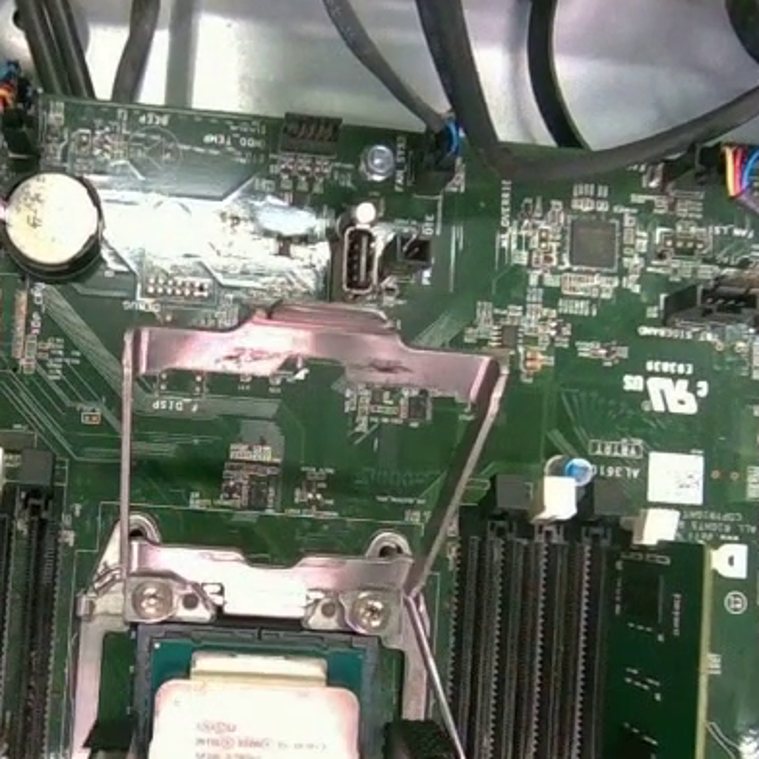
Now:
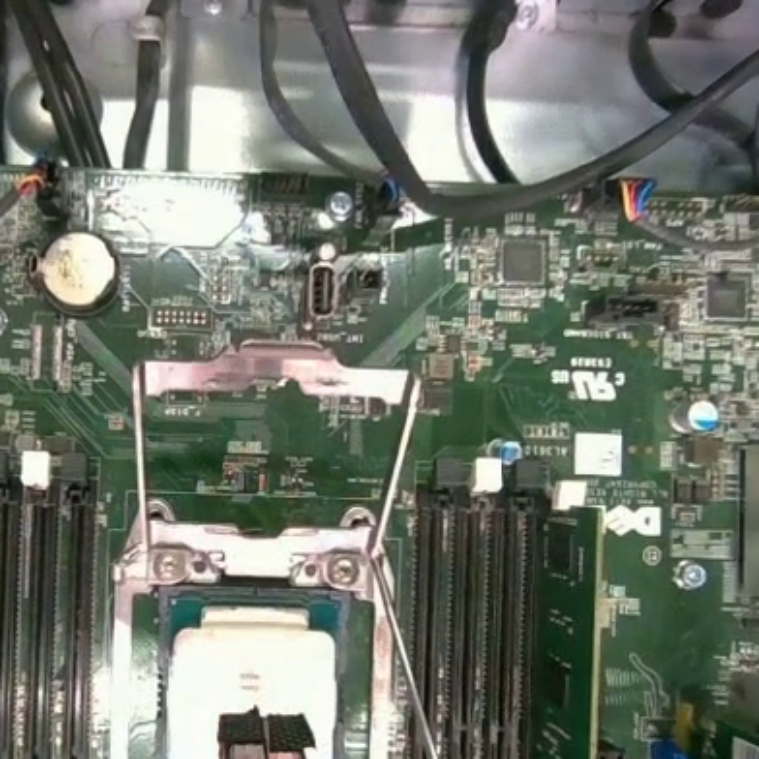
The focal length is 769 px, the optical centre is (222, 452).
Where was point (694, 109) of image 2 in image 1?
out of view
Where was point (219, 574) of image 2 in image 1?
[215, 611]
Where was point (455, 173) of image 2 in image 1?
[509, 134]
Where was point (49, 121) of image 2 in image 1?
[22, 41]
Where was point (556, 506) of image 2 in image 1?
[639, 540]
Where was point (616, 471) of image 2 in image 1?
[697, 499]
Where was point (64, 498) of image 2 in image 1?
[21, 508]
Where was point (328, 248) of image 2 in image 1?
[366, 209]
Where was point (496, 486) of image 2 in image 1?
[568, 512]
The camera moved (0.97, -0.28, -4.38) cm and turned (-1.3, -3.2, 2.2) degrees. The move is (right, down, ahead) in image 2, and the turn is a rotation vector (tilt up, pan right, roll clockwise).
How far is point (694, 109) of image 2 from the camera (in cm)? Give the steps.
Match in image 1: out of view, so can't triangulate
Depth ≈ 20.1 cm
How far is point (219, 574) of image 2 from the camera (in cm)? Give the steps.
Match in image 1: (215, 611)
Lens distortion: small
Corrected for the turn = (215, 611) rotated by (1.3, 3.2, -2.2) degrees = (264, 592)
Shift in x = 264 - 219 = 45 px
Pixels from centre = 264 - 222 = 42 px
Depth = (focal length * move right - pixels from centre * move ahead) / shift = (769 * 0.97 - 42 * (-4.38)) / 45 = (745.93 - (-183.96)) / 45 = 929.89 / 45 = 20.7 cm
